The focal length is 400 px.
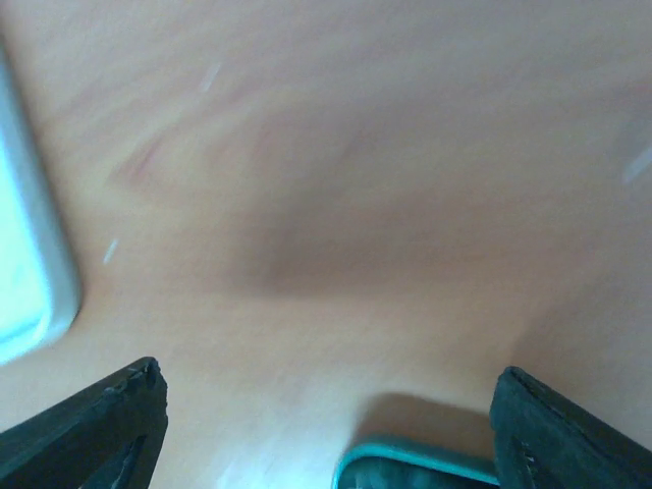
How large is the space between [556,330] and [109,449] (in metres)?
0.098

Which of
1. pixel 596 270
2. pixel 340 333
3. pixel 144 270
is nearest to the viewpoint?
pixel 596 270

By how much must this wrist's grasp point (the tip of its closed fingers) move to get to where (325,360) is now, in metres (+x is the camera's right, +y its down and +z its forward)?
(-0.002, 0.000, 0.016)

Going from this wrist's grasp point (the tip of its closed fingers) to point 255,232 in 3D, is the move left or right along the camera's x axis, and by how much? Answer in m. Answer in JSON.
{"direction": "left", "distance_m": 0.022}

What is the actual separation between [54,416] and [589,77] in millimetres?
124

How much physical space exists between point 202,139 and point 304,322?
0.209 ft

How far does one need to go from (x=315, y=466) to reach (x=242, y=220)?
7.4cm

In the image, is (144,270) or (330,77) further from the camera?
(144,270)

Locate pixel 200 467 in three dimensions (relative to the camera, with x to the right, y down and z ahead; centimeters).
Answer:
(-4.1, 7.3, 12.8)

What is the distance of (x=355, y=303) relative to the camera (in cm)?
10.8

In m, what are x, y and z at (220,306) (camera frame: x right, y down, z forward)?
(-0.032, 0.020, 0.123)

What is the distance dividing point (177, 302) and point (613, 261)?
12.0 centimetres

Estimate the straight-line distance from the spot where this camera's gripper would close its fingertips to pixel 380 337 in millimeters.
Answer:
19

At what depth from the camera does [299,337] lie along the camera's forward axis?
0.375 ft

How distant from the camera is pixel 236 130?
11.8cm

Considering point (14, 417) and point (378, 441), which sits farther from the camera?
point (14, 417)

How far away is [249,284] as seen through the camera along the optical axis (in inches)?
4.68

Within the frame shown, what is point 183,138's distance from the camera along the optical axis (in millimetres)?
124

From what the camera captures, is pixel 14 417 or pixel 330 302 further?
pixel 14 417

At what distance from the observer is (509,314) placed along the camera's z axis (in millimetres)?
96

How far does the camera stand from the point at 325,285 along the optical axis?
111mm

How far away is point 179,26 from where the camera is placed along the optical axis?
123 millimetres

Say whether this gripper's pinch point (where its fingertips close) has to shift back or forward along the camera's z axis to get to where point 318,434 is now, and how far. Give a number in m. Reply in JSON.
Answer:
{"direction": "forward", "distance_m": 0.018}

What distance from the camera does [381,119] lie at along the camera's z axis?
0.104 meters

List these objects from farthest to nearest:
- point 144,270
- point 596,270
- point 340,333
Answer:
point 144,270, point 340,333, point 596,270

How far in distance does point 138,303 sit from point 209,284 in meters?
0.030

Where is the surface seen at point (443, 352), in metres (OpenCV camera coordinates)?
(0.030, 0.028, 0.101)
